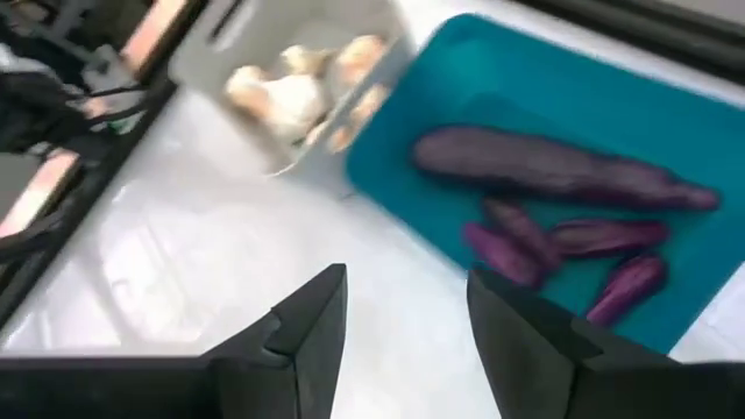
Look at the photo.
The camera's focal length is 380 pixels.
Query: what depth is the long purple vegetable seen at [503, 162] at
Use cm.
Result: around 22.4 centimetres
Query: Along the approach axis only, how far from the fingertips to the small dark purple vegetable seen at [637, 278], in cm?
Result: around 7.2 centimetres
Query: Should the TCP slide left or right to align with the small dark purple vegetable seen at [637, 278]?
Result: right
